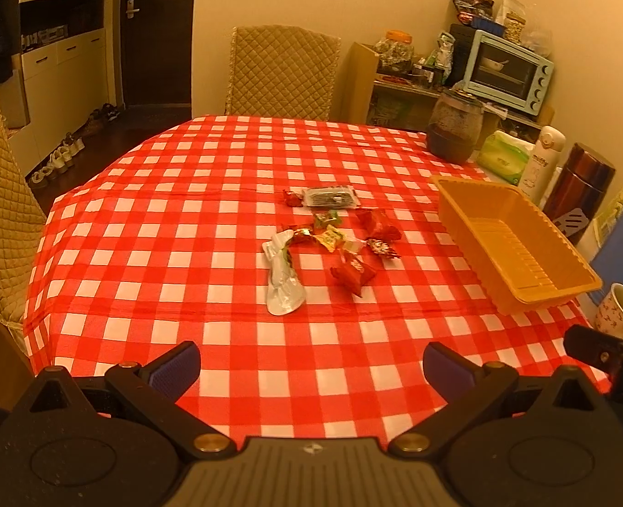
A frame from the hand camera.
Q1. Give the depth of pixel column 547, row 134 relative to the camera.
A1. about 0.558 metres

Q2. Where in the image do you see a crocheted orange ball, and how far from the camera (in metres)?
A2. No crocheted orange ball in view, so I can't say.

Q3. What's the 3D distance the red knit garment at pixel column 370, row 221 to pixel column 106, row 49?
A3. I can't spot any red knit garment.

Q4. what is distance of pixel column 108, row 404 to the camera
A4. about 0.081 metres

